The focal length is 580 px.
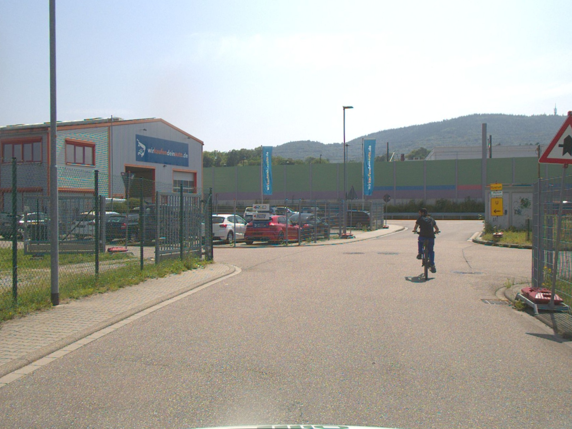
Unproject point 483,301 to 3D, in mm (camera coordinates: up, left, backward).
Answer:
(-1451, -3461, -10209)

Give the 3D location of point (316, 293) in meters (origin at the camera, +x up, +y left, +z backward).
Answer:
(-1.40, -0.56, -10.74)

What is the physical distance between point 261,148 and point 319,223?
32961 millimetres

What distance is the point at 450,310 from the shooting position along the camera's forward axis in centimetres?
927

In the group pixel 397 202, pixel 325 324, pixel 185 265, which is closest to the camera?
pixel 325 324

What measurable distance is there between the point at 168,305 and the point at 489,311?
5.09m

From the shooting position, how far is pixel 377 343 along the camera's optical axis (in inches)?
266

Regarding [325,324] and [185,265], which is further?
[185,265]

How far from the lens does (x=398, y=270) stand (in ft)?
50.0

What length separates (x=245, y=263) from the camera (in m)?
17.0

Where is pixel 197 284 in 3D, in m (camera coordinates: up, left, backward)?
(-1.34, 1.76, -11.48)

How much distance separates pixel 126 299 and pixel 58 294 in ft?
3.48

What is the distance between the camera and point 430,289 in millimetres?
11593

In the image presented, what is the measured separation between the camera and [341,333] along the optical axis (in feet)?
23.9

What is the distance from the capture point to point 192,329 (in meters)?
7.33

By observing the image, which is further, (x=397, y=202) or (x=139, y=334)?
(x=397, y=202)

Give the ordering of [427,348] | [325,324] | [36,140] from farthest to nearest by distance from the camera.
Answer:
[36,140]
[325,324]
[427,348]

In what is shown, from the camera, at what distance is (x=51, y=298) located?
28.6ft

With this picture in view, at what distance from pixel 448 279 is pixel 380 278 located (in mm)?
1567

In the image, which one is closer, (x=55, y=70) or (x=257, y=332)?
(x=257, y=332)

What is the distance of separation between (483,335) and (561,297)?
8.64 ft

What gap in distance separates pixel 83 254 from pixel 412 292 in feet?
42.9

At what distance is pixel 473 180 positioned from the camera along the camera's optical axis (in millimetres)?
70161
